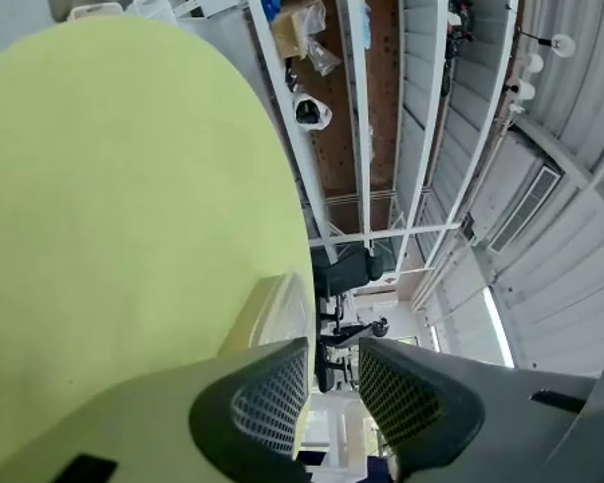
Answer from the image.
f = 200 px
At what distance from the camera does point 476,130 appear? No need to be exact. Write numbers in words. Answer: one hundred two centimetres
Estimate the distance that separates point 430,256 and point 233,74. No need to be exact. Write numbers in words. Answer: two hundred eighty-one centimetres
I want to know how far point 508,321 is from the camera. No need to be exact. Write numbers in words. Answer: one hundred seventy-seven centimetres
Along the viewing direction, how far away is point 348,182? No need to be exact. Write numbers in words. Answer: two hundred twenty-six centimetres
